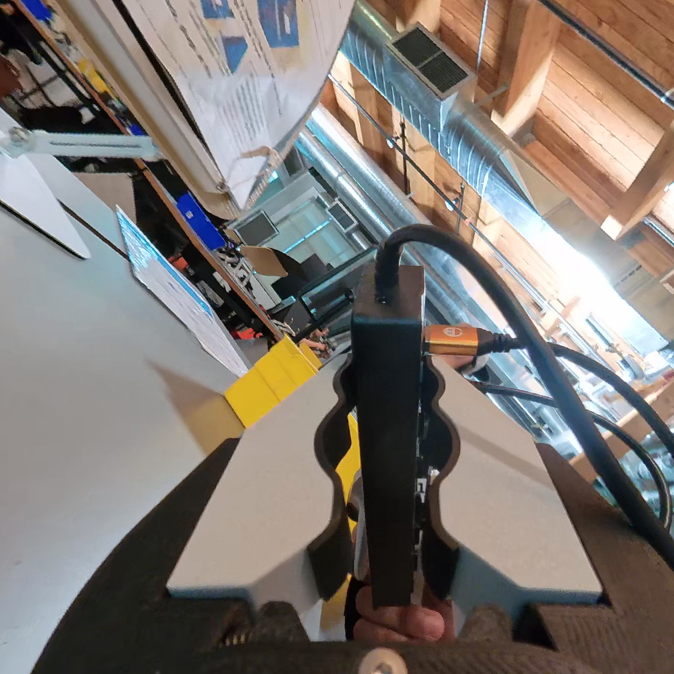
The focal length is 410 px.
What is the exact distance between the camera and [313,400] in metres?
0.106

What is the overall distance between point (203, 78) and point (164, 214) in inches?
96.07

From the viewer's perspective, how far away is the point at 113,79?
1.084 feet

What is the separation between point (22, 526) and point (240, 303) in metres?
3.004

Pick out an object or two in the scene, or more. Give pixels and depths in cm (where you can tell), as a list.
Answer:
- black USB hub (387, 435): 12.9 cm
- yellow bin (276, 382): 48.4 cm
- thick black cable (562, 382)
- grey table (6, 382): 20.3 cm
- orange USB plug (451, 340): 14.3 cm

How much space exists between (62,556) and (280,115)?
43.7 centimetres

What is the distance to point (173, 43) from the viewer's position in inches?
12.90

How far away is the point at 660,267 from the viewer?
9.946 ft

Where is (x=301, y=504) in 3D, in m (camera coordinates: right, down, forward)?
(-0.006, 0.032, 0.075)

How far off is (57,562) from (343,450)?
0.120 m

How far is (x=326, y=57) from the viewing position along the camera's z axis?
50.3 centimetres

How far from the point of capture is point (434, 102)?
3159mm

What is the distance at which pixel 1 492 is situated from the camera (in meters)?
0.155

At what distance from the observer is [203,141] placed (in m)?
0.384

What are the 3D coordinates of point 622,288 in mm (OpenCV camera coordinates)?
(1868, -299, 2509)
